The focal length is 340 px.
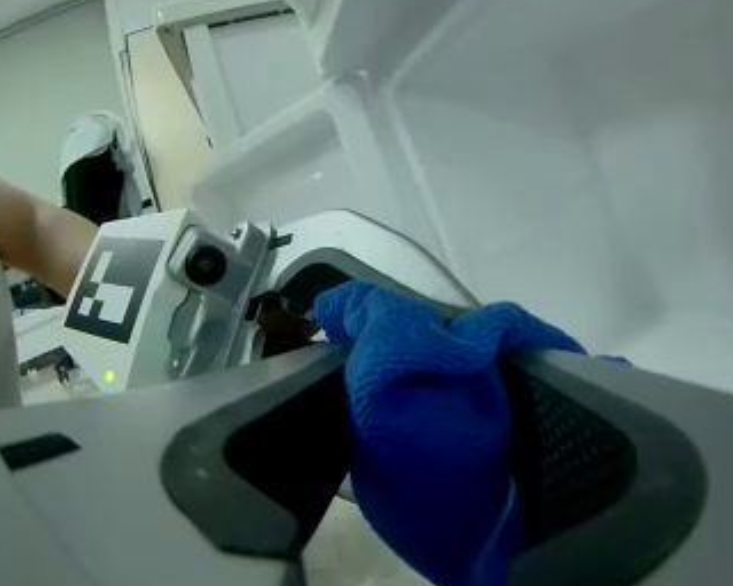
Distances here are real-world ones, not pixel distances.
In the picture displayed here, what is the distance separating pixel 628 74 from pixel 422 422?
0.276m

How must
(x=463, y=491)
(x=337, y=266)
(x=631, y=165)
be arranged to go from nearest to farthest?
(x=463, y=491), (x=337, y=266), (x=631, y=165)

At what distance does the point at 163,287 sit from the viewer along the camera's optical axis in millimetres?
149

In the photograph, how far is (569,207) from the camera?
0.872 feet

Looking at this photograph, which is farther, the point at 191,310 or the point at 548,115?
the point at 548,115

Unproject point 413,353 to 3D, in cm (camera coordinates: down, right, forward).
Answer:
(1.6, 1.2, 9.4)

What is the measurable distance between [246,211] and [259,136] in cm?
12.8

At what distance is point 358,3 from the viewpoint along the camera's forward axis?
13.8 centimetres

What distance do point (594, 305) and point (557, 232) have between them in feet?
0.272

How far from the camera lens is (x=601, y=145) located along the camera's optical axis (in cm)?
24.1

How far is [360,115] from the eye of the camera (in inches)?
9.57

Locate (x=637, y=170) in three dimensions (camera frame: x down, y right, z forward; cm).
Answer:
(-9.0, 22.8, 22.5)

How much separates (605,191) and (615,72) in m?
0.113

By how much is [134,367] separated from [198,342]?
29mm

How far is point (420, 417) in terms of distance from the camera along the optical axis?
9.6cm

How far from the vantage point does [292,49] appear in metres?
0.666

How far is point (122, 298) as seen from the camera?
151mm

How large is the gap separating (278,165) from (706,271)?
0.420m

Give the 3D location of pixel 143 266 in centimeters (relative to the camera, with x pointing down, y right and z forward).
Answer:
(-0.7, -10.4, 15.3)

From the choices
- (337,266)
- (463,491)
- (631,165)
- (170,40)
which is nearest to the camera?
(463,491)

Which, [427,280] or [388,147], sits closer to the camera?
[427,280]

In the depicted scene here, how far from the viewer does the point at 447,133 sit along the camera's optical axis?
0.787 ft

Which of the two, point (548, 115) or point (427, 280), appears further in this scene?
point (548, 115)
